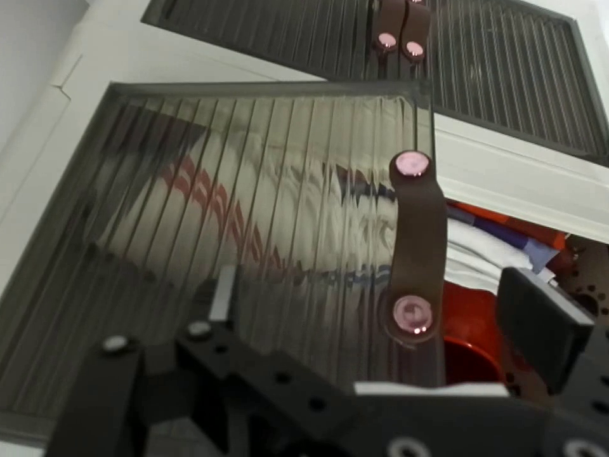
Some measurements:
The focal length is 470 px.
i need the depth for point (x=155, y=56)
Use millimeters. Roughly is fine. Reply in plain English.
From the viewpoint of this photo, point (x=155, y=56) is 308 mm away.
how far is point (x=155, y=56) from point (x=259, y=120) in real life
Use millimeters. Roughly is fine. Reply in plain English.
Between point (x=259, y=120) and point (x=155, y=56), the distance is 82 mm.
Compute the depth of point (x=566, y=65) in camera coordinates. Use millimeters. Roughly is fine. Reply in plain English.
Measured from the camera, point (x=566, y=65) is 448 mm away.
How far does the camera sit from point (x=54, y=214), in millimeters? Roughly is fine. Reply in plain English.
The camera is separated from point (x=54, y=214) by 239 mm.
